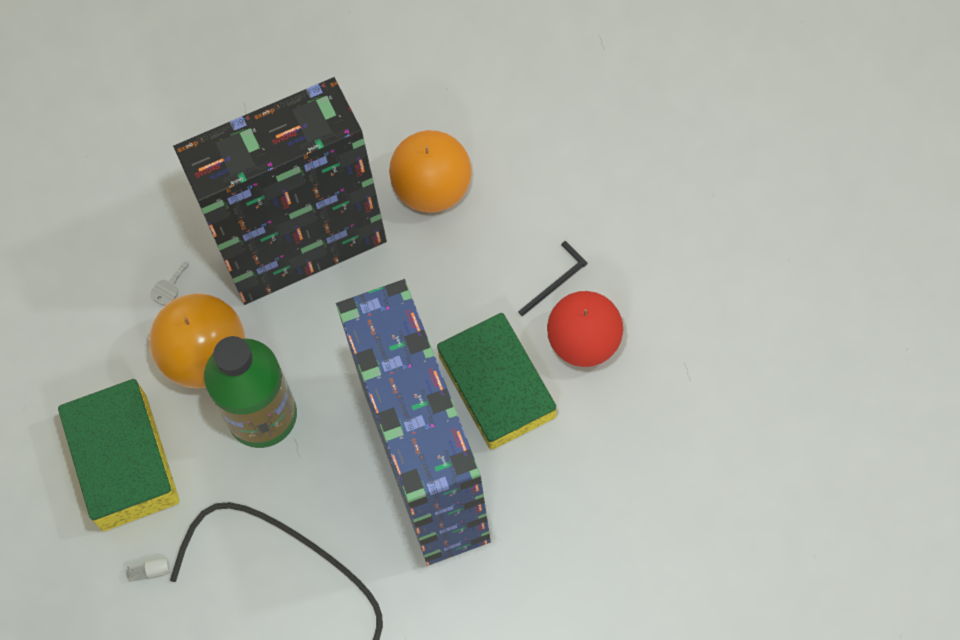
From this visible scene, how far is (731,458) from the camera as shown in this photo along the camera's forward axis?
4.638ft

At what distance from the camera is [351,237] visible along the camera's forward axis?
1.47 m

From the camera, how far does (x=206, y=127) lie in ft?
5.15

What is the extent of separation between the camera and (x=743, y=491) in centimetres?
140.1

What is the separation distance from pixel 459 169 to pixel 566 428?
254 millimetres

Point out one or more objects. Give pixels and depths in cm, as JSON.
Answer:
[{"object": "sponge", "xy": [118, 455], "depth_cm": 139.8}, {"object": "plug", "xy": [149, 568], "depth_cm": 138.4}]

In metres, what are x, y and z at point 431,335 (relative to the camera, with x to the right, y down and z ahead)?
(-0.044, 0.014, 1.473)

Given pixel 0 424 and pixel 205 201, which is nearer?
pixel 205 201

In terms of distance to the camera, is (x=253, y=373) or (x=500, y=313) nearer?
(x=253, y=373)

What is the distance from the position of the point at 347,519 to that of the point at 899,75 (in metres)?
0.67

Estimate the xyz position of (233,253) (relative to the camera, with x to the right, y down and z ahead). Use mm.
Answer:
(-212, -57, 1401)

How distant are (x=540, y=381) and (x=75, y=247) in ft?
1.51

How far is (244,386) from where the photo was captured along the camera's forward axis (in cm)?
133.3

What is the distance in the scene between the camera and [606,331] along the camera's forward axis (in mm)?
1406

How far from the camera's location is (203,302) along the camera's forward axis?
4.650 feet

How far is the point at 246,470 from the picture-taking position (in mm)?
1430

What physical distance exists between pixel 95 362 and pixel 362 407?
0.25 metres

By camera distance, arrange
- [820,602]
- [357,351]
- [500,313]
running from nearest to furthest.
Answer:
[357,351], [820,602], [500,313]
